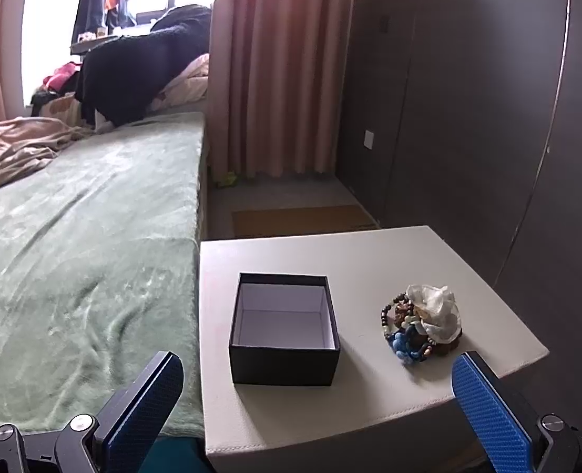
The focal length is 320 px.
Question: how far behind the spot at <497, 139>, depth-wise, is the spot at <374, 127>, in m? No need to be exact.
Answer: 0.76 m.

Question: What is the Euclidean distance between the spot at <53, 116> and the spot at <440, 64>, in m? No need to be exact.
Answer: Straight line: 2.05 m.

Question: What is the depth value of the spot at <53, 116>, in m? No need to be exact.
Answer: Roughly 1.48 m.

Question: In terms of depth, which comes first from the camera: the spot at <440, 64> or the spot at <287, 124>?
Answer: The spot at <440, 64> is closer to the camera.

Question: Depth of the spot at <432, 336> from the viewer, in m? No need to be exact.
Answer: Its depth is about 0.33 m.

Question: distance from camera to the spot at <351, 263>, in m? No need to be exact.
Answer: The spot at <351, 263> sits about 0.51 m away.

